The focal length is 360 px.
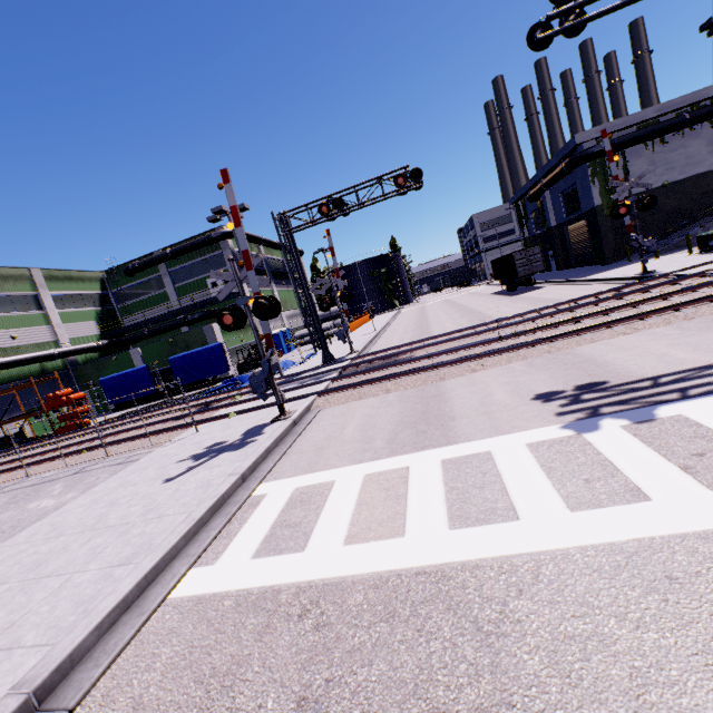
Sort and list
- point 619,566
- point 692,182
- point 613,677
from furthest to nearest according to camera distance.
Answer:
point 692,182 > point 619,566 > point 613,677

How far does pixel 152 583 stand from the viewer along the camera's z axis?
16.4 ft

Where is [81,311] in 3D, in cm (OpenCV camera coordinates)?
(-2893, -475, 3756)

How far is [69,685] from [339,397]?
9.24 meters

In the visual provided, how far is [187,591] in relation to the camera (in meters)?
4.74

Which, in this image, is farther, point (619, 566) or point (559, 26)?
point (559, 26)

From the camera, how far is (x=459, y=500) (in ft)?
16.1

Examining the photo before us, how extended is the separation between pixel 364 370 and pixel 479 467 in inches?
373

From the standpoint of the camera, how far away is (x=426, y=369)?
12.2m

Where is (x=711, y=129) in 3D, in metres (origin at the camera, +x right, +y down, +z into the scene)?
(27.22, -17.39, 27.34)

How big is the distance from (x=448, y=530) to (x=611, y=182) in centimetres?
2112

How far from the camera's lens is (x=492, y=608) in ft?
10.6

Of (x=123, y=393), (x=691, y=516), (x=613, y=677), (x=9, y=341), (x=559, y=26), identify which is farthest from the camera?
(x=9, y=341)

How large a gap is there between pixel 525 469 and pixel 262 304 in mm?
8117

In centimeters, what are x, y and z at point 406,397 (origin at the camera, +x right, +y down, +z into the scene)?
(146, 120, 1052)

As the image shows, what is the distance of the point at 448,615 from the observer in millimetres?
3285

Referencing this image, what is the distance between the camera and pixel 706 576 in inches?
116

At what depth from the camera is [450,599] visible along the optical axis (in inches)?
135

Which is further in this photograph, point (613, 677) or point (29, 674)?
point (29, 674)

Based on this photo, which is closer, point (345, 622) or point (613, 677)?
point (613, 677)

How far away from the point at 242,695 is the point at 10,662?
3.05m

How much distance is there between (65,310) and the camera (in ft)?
118

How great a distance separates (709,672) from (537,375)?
7147mm
